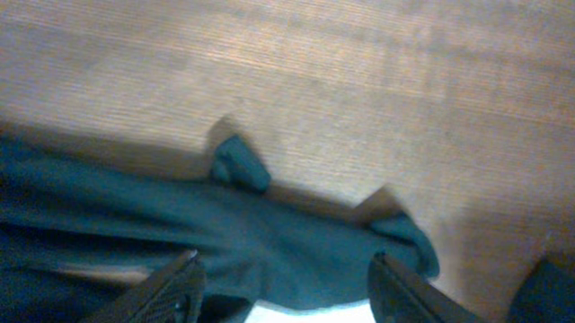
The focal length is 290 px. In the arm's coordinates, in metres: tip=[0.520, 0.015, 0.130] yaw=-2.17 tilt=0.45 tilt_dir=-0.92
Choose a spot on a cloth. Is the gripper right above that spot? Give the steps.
Cloth: pixel (91, 215)
Spot straight below the gripper: (260, 206)
Error right in the image ≈ -0.120 m
Error up in the image ≈ -0.006 m
Image right, in the arm's axes = (cos(yaw), sin(yaw)) = (cos(-2.17), sin(-2.17)) = (-0.564, -0.826)
Image up, in the arm's axes = (-sin(yaw), cos(yaw)) = (0.826, -0.564)
Move = error right · image right + error up · image up = -0.120 · (-0.564, -0.826) + (-0.006) · (0.826, -0.564) = (0.063, 0.103) m
New position = tip + move = (0.520, 0.015) + (0.063, 0.103) = (0.583, 0.118) m
Length of the move = √(0.063² + 0.103²) = 0.121 m
Lined up (within 0.02 m)? 0.121 ≥ 0.02, so no
